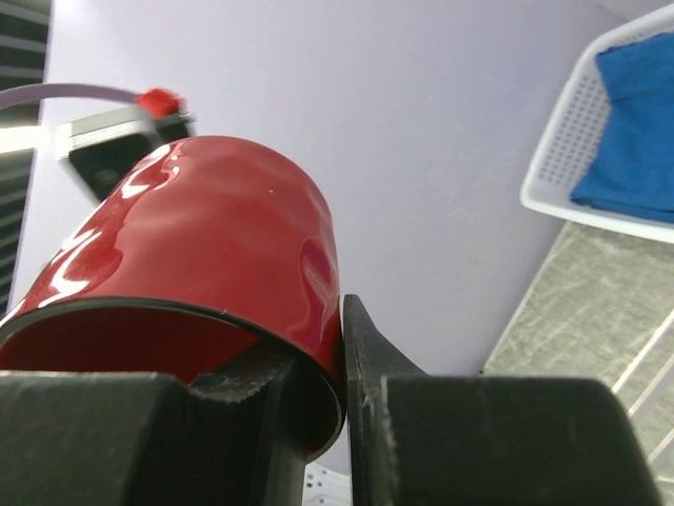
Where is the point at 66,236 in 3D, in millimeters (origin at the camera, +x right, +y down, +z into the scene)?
(-482, -25, 710)

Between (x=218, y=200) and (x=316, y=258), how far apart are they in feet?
0.106

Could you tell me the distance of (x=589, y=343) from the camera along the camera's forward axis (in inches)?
22.34

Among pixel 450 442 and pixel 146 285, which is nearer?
pixel 450 442

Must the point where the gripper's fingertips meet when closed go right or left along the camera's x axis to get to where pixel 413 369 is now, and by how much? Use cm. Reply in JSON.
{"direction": "right", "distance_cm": 1.9}

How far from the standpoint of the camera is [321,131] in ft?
2.206

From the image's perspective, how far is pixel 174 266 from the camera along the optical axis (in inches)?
3.70

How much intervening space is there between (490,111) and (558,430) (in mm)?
724

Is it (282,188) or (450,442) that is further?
(282,188)

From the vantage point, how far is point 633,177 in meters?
0.525

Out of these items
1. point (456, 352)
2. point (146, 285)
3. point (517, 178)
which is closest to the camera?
point (146, 285)

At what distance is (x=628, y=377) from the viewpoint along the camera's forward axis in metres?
0.492

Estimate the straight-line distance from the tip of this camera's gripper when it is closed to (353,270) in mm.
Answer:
608

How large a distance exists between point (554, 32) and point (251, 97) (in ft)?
1.594

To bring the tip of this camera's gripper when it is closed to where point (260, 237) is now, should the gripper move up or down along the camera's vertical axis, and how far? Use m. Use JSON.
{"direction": "up", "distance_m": 0.022}

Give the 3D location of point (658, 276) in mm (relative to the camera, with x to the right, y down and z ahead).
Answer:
(383, 32, 500)

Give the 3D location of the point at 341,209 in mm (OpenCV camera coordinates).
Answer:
(-5, -72, 717)

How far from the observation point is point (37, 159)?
0.670 metres

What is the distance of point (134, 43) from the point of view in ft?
2.026

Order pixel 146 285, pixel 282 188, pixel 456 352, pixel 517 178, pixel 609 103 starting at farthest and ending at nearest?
pixel 456 352 > pixel 517 178 > pixel 609 103 > pixel 282 188 > pixel 146 285

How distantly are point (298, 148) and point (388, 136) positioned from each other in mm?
148

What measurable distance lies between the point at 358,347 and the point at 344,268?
661mm

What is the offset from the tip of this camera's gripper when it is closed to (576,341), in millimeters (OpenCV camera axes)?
(338, 111, 441)

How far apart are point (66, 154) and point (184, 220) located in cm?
12.8

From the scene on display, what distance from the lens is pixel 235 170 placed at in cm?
13.0

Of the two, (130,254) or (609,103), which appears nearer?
(130,254)

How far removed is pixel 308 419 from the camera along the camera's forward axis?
4.59 inches
